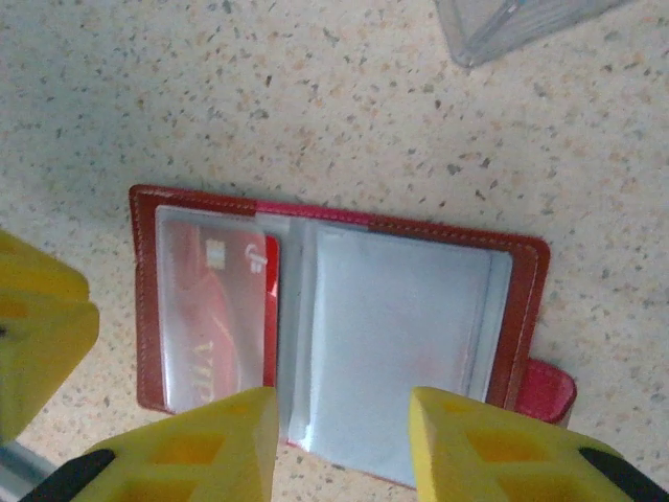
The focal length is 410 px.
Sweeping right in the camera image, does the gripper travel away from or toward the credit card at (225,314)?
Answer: Away from
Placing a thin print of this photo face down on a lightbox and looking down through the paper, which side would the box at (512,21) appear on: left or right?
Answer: Left
